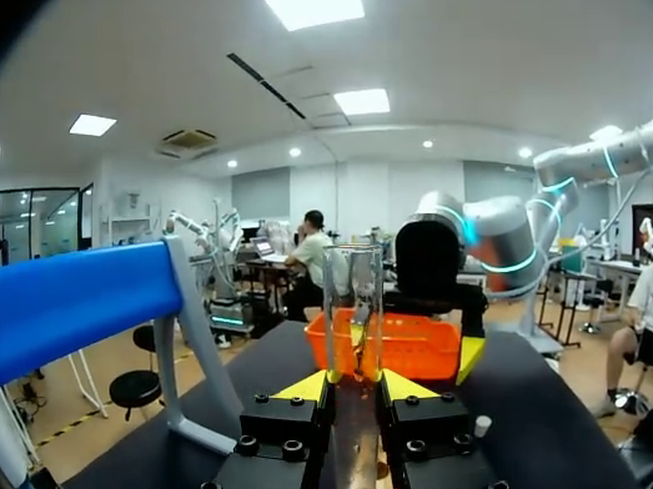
From the viewpoint of this photo, the test tube at [352, 323] is 0.3 feet away.
Taking depth into account, pixel [461, 134] and the test tube at [352, 323] are 14.0 feet apart.
The picture puts pixel [496, 367] at a depth of 1.4 feet.
Pixel [391, 72] is at a depth of 7.3 feet.
Comparing pixel [240, 180] and pixel [472, 134], the smaller distance from the camera belongs to pixel [472, 134].
Between pixel [220, 115] and pixel [251, 318], the one closer to the camera is pixel [251, 318].
From the lens, pixel [461, 134] is about 11.2 feet away.
